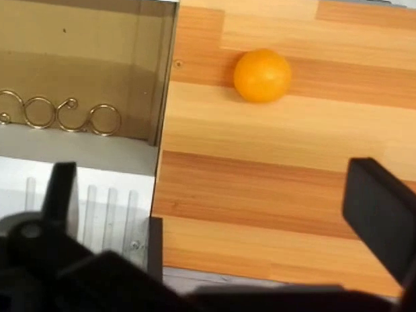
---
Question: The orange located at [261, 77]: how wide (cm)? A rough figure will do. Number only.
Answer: 5

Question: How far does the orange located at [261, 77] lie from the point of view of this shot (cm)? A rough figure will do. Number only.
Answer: 41

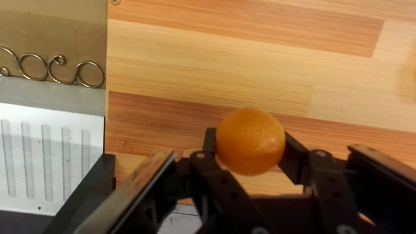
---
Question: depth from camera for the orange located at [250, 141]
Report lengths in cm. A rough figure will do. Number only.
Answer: 14

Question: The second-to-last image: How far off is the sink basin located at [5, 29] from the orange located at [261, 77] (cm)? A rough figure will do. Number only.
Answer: 26

